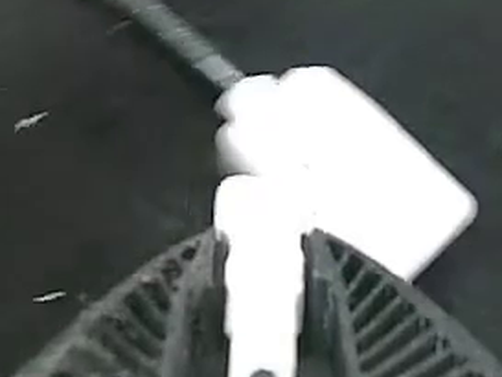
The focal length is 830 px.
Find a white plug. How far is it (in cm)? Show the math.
Pixel: (304, 127)
Edge pixels: (231, 88), (455, 236)
Size in pixels = sqrt((455 - 231)**2 + (236 - 88)**2) = 268 px
Actual size ~ 5.8 cm
Distance from the camera = focal length * actual size / size in pixels = 830 * 5.8 / 268 = 18.0 cm
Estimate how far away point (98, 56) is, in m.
0.196
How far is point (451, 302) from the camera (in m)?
0.185
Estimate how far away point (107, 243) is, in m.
0.180
